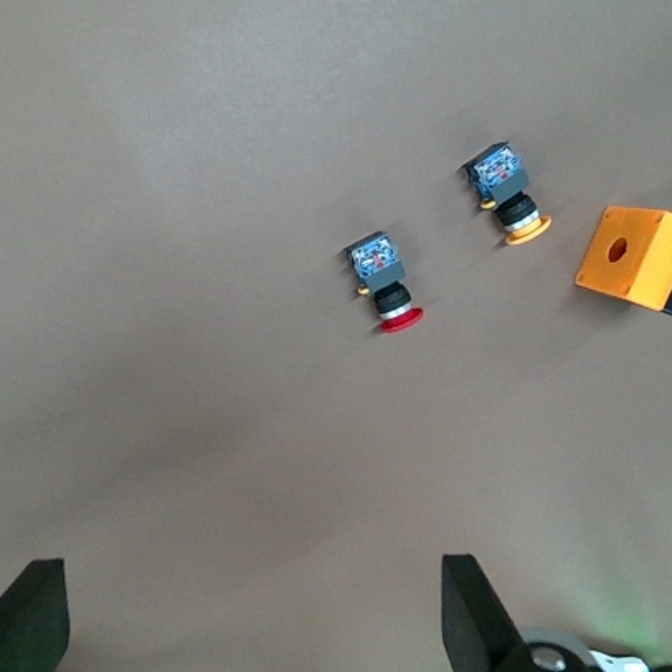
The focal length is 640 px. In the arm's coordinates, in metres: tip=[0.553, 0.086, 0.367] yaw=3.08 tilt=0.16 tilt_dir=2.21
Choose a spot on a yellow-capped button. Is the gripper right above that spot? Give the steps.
Yellow-capped button: at (506, 194)
Going straight down, the gripper lands at: (229, 302)
Error right in the image ≈ 0.219 m
Error up in the image ≈ 0.085 m
Image right, in the arm's axes = (cos(yaw), sin(yaw)) = (cos(3.08), sin(3.08)) = (-0.998, 0.062)
Image up, in the arm's axes = (-sin(yaw), cos(yaw)) = (-0.062, -0.998)
Move = error right × image right + error up × image up = 0.219 × (-0.998, 0.062) + 0.085 × (-0.062, -0.998) = (-0.224, -0.071) m
New position = tip + move = (0.553, 0.086) + (-0.224, -0.071) = (0.329, 0.015) m
Distance to move = √((-0.224)² + (-0.071)²) = 0.235 m
Lined up (within 0.02 m)? 0.235 ≥ 0.02, so no
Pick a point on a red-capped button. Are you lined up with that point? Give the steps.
Red-capped button: at (385, 283)
Going straight down, the gripper lands at: (229, 302)
Error right in the image ≈ 0.122 m
Error up in the image ≈ 0.017 m
Image right, in the arm's axes = (cos(yaw), sin(yaw)) = (cos(3.08), sin(3.08)) = (-0.998, 0.062)
Image up, in the arm's axes = (-sin(yaw), cos(yaw)) = (-0.062, -0.998)
Move = error right × image right + error up × image up = 0.122 × (-0.998, 0.062) + 0.017 × (-0.062, -0.998) = (-0.123, -0.009) m
New position = tip + move = (0.553, 0.086) + (-0.123, -0.009) = (0.430, 0.077) m
Distance to move = √((-0.123)² + (-0.009)²) = 0.123 m
Lined up (within 0.02 m)? 0.123 ≥ 0.02, so no
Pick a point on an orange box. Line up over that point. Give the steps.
Orange box: at (649, 260)
Going straight down, the gripper lands at: (229, 302)
Error right in the image ≈ 0.317 m
Error up in the image ≈ 0.036 m
Image right, in the arm's axes = (cos(yaw), sin(yaw)) = (cos(3.08), sin(3.08)) = (-0.998, 0.062)
Image up, in the arm's axes = (-sin(yaw), cos(yaw)) = (-0.062, -0.998)
Move = error right × image right + error up × image up = 0.317 × (-0.998, 0.062) + 0.036 × (-0.062, -0.998) = (-0.319, -0.016) m
New position = tip + move = (0.553, 0.086) + (-0.319, -0.016) = (0.234, 0.070) m
Distance to move = √((-0.319)² + (-0.016)²) = 0.319 m
Lined up before moving (within 0.02 m)? 0.319 ≥ 0.02, so no
